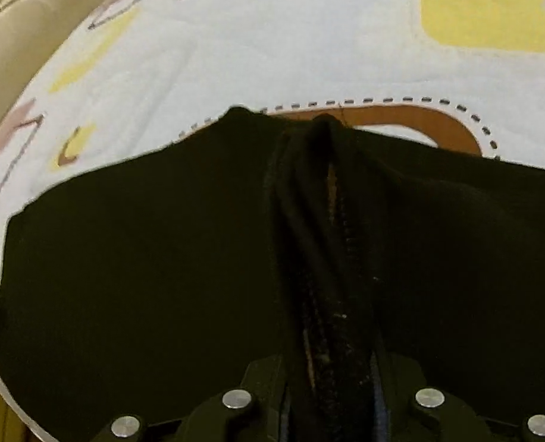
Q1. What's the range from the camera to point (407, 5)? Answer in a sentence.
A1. Measured from the camera, point (407, 5) is 272 mm away.

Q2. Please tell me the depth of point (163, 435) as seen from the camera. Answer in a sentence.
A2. The distance from the camera to point (163, 435) is 71 mm.

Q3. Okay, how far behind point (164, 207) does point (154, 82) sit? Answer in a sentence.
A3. From the camera, point (154, 82) is more distant than point (164, 207) by 156 mm.

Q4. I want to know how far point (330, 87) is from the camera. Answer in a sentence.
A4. The image puts point (330, 87) at a depth of 249 mm.

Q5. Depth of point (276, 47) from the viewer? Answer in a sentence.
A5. The distance between the lens and point (276, 47) is 311 mm.

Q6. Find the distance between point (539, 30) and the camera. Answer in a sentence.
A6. The distance between the lens and point (539, 30) is 196 mm.

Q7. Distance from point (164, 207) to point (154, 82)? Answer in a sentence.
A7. The real-world distance between point (154, 82) and point (164, 207) is approximately 228 mm.

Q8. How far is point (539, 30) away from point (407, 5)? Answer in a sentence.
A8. The Euclidean distance from point (539, 30) to point (407, 5) measures 121 mm.

